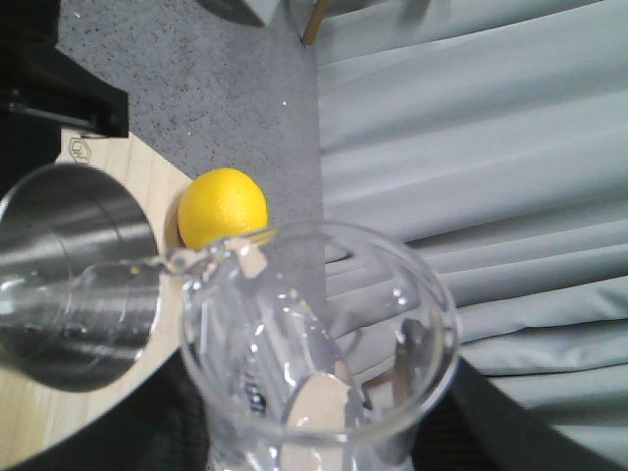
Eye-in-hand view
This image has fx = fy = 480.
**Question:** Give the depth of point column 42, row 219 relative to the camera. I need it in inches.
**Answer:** 4.0

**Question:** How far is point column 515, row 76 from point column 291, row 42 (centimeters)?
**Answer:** 34.6

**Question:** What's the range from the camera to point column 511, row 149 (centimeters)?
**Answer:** 70.5

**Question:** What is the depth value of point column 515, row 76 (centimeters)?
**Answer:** 71.7

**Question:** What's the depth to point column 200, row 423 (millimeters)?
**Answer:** 91

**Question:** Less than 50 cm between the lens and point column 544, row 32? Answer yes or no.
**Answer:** No

